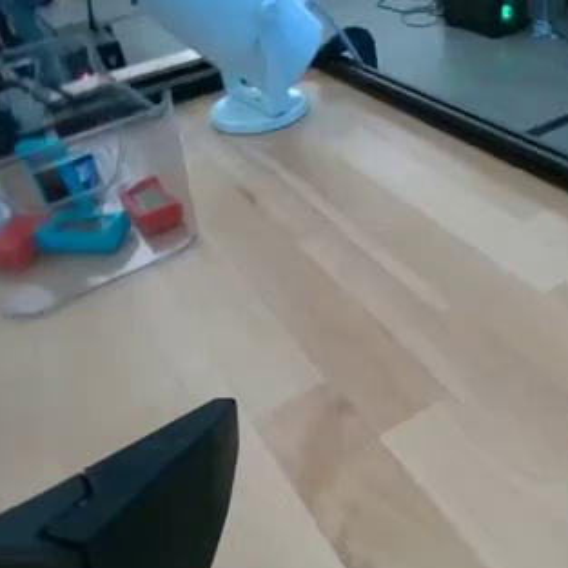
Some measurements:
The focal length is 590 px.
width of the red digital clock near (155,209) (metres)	0.034
